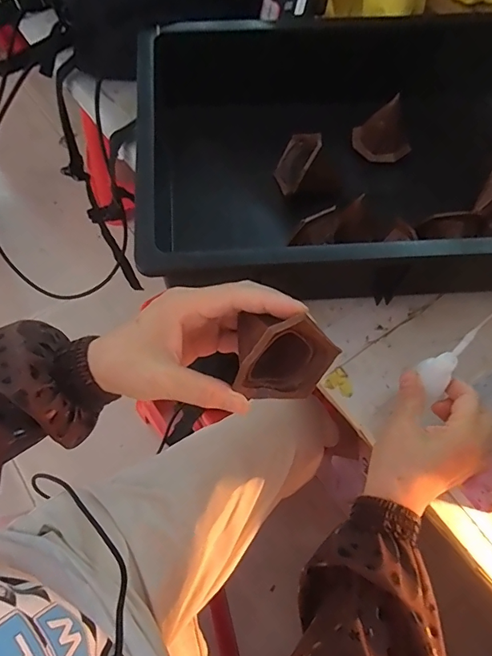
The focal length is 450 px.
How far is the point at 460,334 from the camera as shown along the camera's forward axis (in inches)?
17.78

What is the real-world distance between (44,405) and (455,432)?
0.957ft

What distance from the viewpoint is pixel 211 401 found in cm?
27.8

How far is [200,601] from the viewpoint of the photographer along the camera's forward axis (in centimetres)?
46.1

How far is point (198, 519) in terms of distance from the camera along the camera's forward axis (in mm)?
440

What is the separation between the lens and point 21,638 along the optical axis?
21.4 cm

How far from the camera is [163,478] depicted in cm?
45.3

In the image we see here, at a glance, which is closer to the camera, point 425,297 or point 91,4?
point 425,297

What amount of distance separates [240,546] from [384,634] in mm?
216

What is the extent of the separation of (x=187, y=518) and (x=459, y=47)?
595 mm

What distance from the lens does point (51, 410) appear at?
291 mm

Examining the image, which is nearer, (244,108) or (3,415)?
(3,415)

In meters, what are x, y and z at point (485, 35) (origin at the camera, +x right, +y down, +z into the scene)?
(0.262, -0.315, 0.545)

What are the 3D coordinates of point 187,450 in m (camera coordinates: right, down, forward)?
(-0.065, 0.139, 0.478)

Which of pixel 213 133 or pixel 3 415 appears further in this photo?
pixel 213 133

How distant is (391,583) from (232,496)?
0.21 meters

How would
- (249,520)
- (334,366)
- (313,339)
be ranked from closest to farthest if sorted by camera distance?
(313,339) < (334,366) < (249,520)

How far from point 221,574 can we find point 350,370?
0.27 metres

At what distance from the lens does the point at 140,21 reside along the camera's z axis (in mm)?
515

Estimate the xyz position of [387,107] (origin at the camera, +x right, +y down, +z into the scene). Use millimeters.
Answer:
(147, -226, 509)

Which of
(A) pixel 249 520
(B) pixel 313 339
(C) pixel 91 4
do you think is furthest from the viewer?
(C) pixel 91 4

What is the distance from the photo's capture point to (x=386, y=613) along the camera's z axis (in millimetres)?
288

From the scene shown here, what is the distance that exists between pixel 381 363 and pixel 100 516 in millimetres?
313
